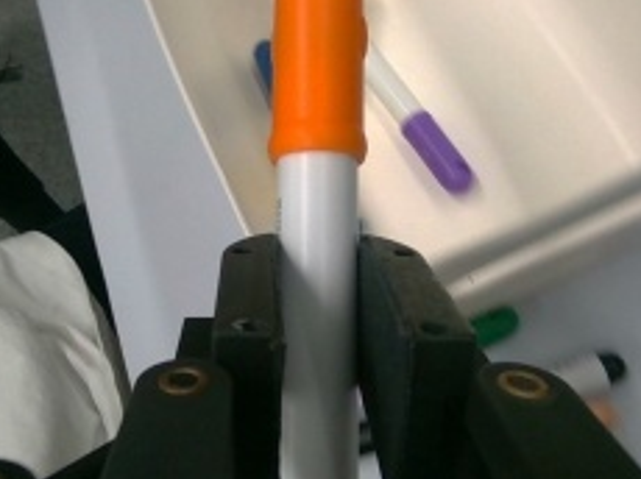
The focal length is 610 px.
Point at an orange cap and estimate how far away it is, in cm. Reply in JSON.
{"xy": [316, 43], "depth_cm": 10.1}
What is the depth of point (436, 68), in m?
0.33
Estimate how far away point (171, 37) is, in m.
0.23
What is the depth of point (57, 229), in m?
0.51
